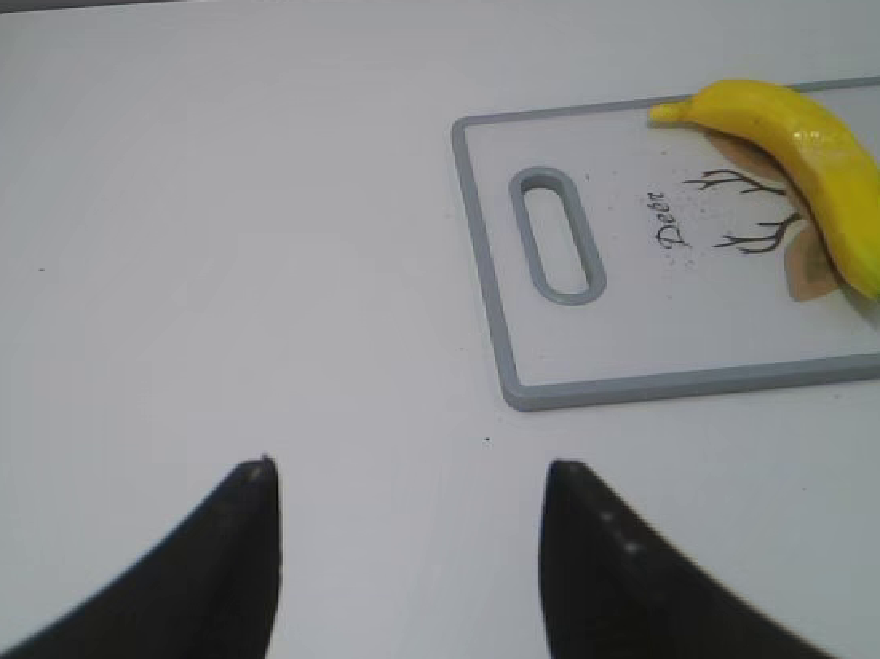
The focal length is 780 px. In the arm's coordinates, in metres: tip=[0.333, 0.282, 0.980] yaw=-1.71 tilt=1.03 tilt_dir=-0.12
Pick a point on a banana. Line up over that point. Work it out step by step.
Banana: at (786, 123)
Where the gripper would land: below the picture
Gap right in the picture ≈ 0.216 m
Gap up in the picture ≈ 0.324 m
Picture right, in the arm's axes = (cos(yaw), sin(yaw)) = (cos(-1.71), sin(-1.71)) = (-0.139, -0.990)
Picture up, in the arm's axes = (-sin(yaw), cos(yaw)) = (0.990, -0.139)
Move = gap right · picture right + gap up · picture up = 0.216 · (-0.139, -0.990) + 0.324 · (0.990, -0.139) = (0.291, -0.259) m
New position = tip + move = (0.333, 0.282) + (0.291, -0.259) = (0.624, 0.023) m
Length of the move = √(0.291² + (-0.259)²) = 0.390 m
Lined up before the move (within 0.02 m)? 0.390 ≥ 0.02, so no
